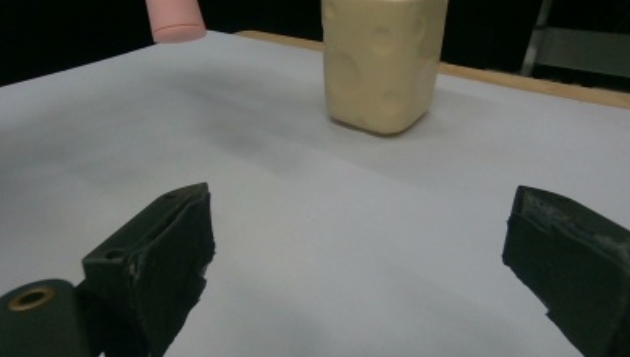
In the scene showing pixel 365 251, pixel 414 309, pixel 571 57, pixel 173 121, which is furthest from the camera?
pixel 571 57

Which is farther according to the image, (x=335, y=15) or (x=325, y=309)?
(x=335, y=15)

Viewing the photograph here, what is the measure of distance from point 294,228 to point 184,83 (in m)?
0.31

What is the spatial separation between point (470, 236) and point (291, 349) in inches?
4.83

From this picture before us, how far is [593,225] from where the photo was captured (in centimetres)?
6.9

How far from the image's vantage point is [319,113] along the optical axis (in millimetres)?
351

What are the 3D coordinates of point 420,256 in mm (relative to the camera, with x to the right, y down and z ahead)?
(60, 44, 198)

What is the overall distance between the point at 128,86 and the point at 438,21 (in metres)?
0.37

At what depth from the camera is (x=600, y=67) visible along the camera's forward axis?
4.466 feet

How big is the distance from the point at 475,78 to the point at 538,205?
0.43 metres

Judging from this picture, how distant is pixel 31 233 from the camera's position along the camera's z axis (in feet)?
0.77

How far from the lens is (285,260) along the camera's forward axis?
0.662 ft

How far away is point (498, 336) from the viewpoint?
15.7 centimetres

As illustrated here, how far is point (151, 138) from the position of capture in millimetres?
331

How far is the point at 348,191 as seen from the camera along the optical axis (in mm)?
249

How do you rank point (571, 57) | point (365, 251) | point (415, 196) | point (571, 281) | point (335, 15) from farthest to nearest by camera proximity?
point (571, 57), point (335, 15), point (415, 196), point (365, 251), point (571, 281)

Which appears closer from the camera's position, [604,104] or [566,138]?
[566,138]

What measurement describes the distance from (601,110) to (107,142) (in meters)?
0.47

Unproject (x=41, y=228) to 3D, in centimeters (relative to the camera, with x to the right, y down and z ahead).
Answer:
(-18.3, 3.4, 23.7)

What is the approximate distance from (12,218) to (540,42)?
1.75 m

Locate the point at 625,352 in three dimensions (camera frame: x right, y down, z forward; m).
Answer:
(0.056, 0.032, 0.062)

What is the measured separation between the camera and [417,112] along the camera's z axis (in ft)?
1.00
